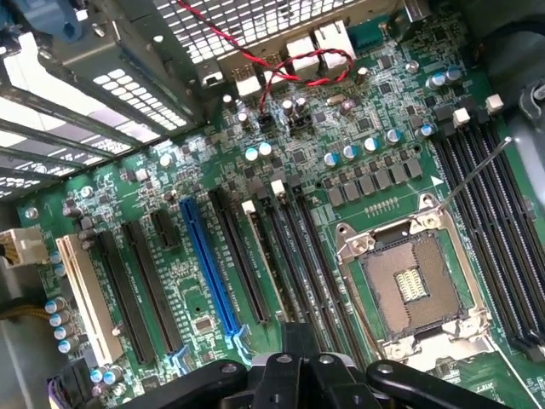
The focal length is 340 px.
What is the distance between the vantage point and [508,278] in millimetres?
203

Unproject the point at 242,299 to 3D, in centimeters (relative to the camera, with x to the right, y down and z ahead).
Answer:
(-1.9, 6.0, 22.0)

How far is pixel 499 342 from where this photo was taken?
209mm

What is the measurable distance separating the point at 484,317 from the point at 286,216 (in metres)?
0.140

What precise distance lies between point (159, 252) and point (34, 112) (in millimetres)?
112

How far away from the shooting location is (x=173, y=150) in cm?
22.4

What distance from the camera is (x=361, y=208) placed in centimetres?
21.5

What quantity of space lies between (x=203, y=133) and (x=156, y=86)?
0.072m

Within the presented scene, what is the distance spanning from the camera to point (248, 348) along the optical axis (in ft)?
0.707

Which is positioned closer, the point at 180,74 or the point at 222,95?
the point at 180,74

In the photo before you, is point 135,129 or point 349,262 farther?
point 349,262

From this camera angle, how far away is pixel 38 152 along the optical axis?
0.177 m

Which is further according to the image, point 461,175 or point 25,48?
point 461,175

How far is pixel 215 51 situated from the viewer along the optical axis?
0.179 meters

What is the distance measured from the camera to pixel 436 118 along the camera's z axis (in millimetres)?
208

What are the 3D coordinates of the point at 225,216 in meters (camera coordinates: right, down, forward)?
(-0.029, 0.005, 0.212)

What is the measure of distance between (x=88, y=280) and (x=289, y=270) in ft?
0.425

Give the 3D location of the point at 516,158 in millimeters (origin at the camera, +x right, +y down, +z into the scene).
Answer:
(153, -31, 208)

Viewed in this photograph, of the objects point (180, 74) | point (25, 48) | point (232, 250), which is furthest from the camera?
point (232, 250)

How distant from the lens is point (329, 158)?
208 mm

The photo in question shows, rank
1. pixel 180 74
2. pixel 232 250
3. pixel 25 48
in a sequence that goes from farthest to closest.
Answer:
1. pixel 232 250
2. pixel 180 74
3. pixel 25 48

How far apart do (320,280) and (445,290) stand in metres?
0.079

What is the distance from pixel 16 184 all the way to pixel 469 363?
30.5 centimetres
